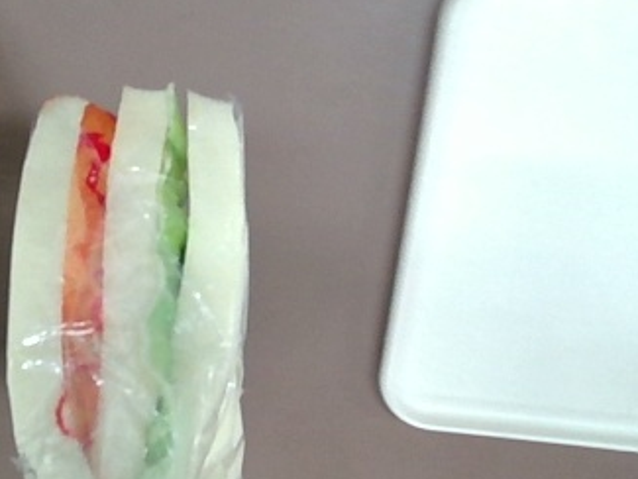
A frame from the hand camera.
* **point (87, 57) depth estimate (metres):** 0.410
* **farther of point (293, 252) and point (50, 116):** point (293, 252)
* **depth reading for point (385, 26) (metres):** 0.417
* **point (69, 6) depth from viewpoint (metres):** 0.403
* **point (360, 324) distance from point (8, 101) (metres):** 0.241
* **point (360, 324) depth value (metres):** 0.461
